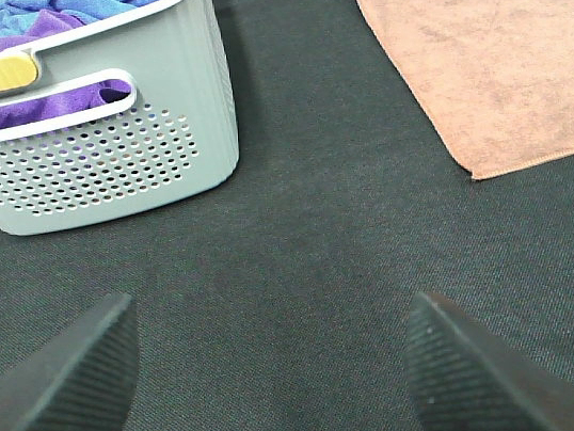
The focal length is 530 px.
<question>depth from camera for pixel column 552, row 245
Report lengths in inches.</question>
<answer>16.1 in</answer>
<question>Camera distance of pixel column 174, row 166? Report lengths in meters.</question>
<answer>0.434 m</answer>
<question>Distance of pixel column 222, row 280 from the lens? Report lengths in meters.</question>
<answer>0.423 m</answer>
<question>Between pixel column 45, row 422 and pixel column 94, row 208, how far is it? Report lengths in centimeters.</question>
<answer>39.7 cm</answer>
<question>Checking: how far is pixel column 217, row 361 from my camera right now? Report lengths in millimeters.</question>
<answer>383 mm</answer>
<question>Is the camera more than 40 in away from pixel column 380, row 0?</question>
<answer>Nope</answer>
